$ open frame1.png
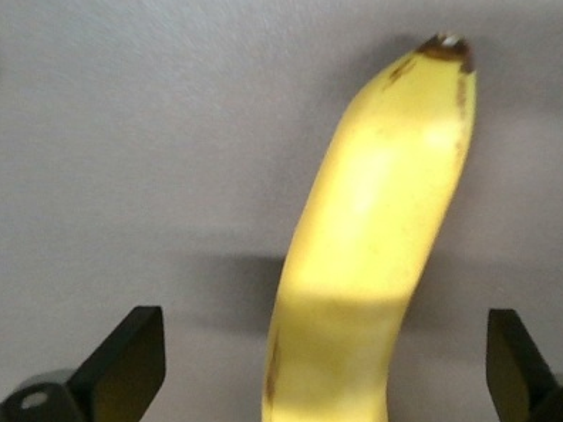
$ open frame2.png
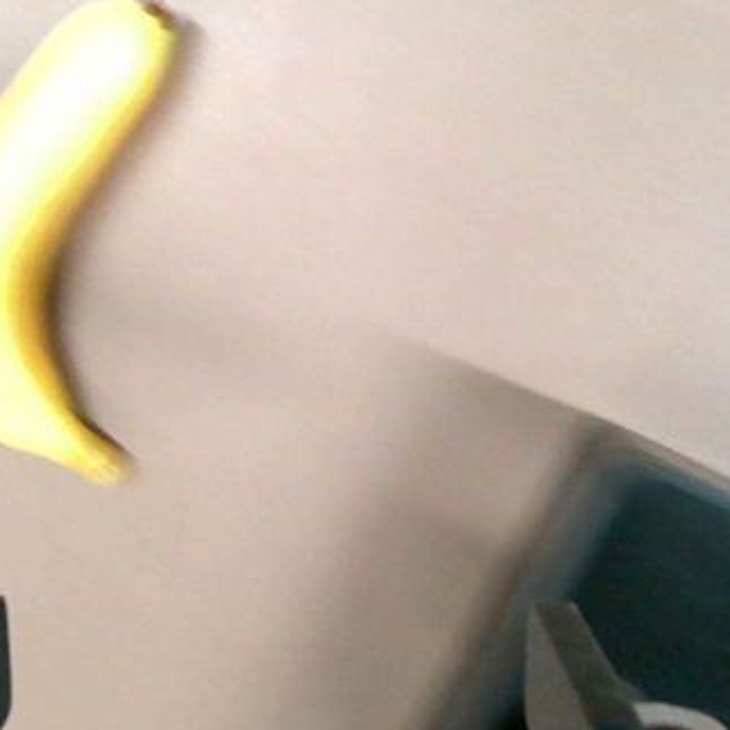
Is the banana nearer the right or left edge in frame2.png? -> Left.
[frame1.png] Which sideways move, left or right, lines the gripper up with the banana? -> Right.
